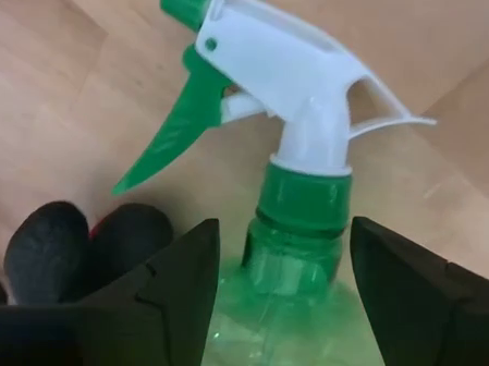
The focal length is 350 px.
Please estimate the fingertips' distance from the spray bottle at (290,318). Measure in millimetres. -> 29 mm
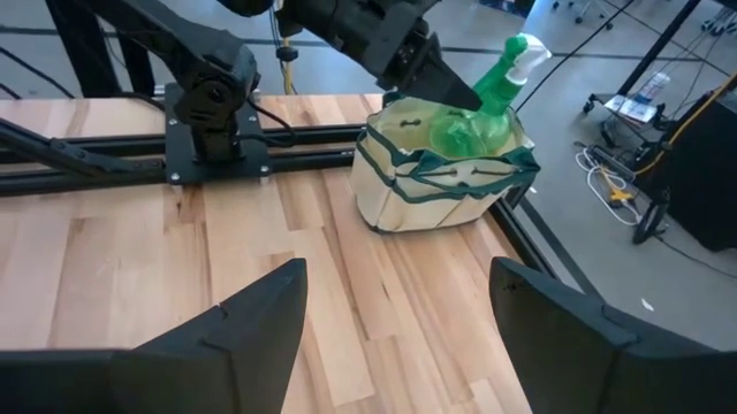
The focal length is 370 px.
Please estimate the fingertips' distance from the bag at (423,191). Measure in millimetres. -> 298 mm
